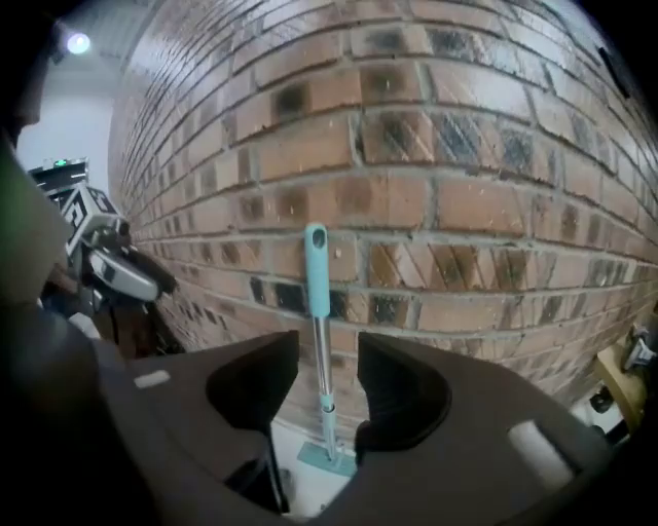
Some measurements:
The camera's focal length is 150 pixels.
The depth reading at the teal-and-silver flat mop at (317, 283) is 0.161 m.
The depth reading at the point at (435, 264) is 0.141 m.
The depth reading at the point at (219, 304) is 0.305 m.
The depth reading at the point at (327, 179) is 0.146 m.
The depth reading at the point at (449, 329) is 0.157 m.
